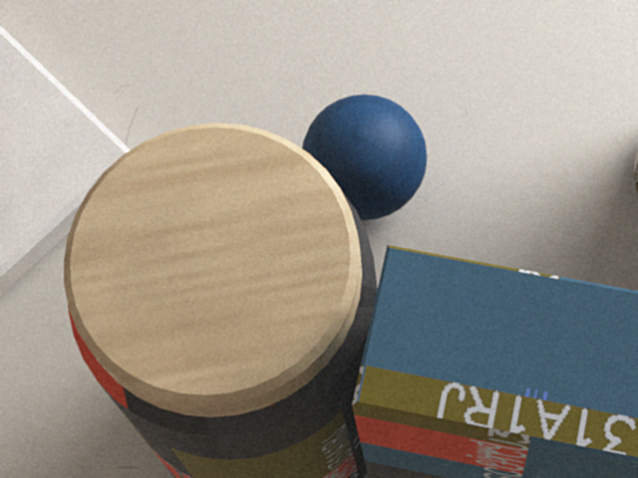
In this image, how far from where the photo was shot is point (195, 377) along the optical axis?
1.213 feet

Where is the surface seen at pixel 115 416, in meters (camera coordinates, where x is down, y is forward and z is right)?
(0.056, 0.521, -0.064)

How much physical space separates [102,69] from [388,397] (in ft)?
0.844

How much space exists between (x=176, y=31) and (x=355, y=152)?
9.7 centimetres

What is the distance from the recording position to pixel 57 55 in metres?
0.564

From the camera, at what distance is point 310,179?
384 mm

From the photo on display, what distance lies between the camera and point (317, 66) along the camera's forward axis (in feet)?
1.823

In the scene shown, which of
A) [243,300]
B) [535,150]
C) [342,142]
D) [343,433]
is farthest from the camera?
[535,150]

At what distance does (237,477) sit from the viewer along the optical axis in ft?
1.420

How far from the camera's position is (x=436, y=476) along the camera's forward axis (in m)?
0.389

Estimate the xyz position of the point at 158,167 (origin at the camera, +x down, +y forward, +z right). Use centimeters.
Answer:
(-1.7, 38.7, -3.8)

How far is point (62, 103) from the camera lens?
1.776ft

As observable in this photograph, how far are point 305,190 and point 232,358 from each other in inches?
1.70

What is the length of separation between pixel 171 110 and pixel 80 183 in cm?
4.4

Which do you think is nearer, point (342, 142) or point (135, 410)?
point (135, 410)

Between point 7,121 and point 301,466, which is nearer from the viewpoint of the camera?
point 301,466

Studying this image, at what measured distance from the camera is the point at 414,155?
509mm
